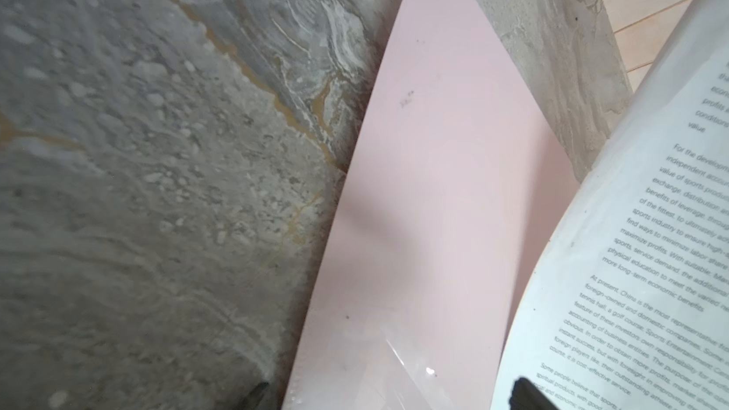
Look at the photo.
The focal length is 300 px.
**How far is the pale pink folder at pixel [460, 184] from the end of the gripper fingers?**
Estimated at 105 mm.

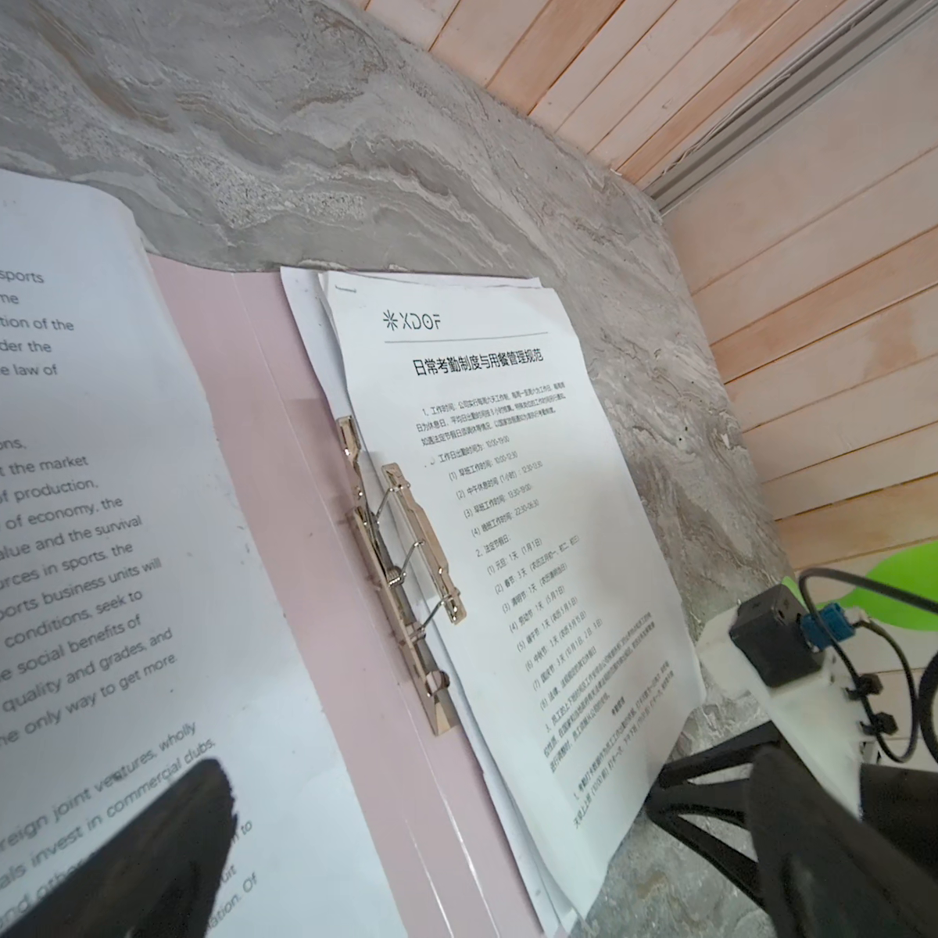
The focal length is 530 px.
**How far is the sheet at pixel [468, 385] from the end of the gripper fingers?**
Estimated at 236 mm.

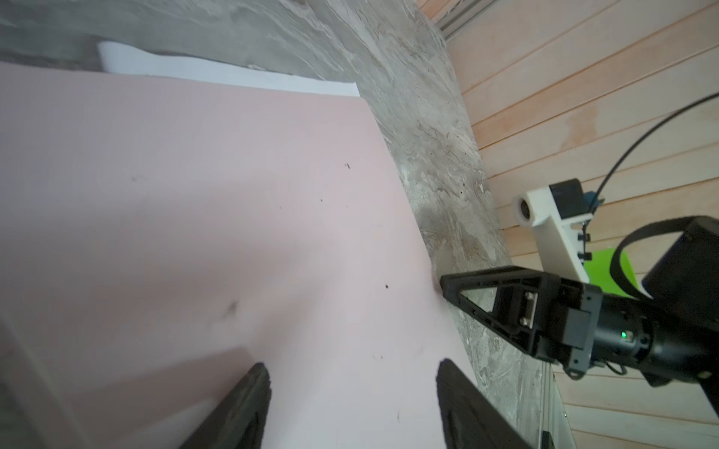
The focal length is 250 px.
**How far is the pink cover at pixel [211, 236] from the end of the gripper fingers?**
Estimated at 80 mm.

